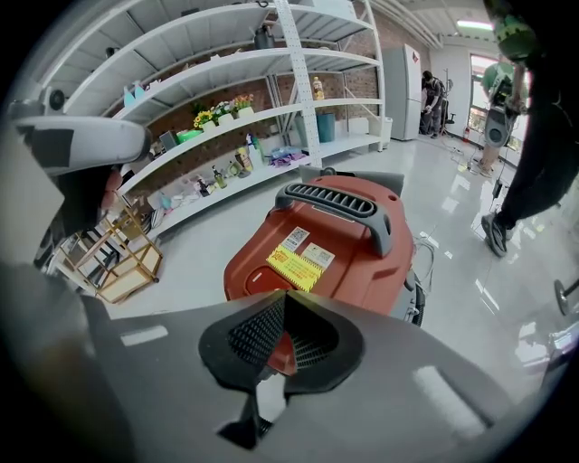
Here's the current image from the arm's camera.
How far off is point [324, 188] from whoever took this picture in centimetres?
Answer:
14.6 cm
Guess how far point [230, 291] is from the lens. (Unit: centimetres)
Answer:
13.6 cm
How far away from the viewer does point [380, 137] sit in centimetres?
Answer:
120.9 cm
